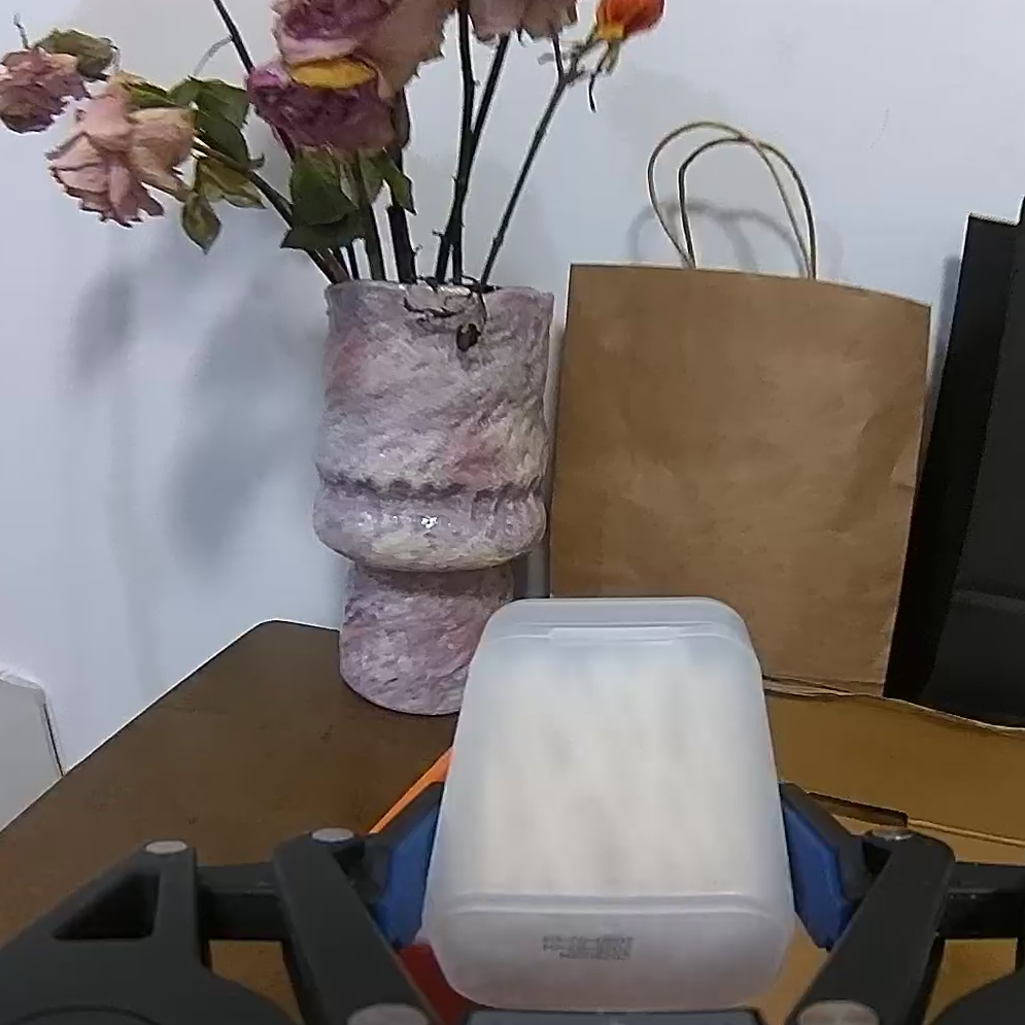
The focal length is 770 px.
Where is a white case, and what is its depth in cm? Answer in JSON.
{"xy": [611, 841], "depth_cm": 11.7}
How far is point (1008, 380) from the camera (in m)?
0.323
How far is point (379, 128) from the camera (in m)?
0.267
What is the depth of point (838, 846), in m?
0.111
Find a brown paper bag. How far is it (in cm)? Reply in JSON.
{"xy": [737, 422], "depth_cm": 40.0}
